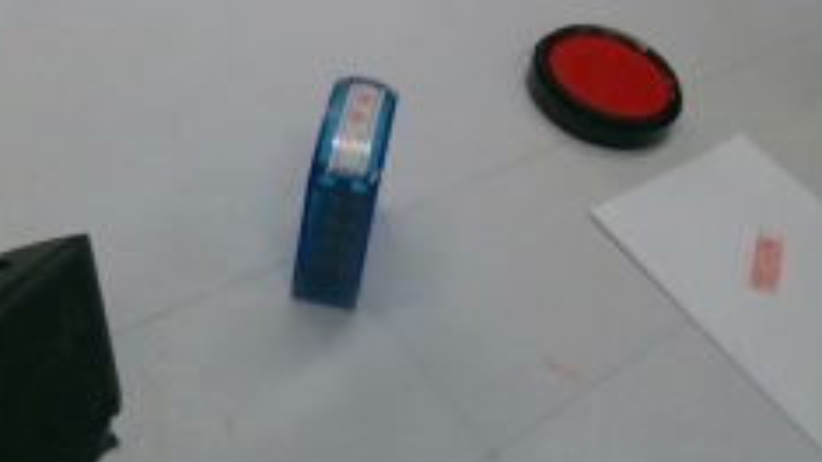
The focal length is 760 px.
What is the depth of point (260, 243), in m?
0.253
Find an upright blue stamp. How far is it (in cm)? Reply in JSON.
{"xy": [344, 190], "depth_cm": 21.2}
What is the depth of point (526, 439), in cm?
23.3
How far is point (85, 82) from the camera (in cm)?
27.7
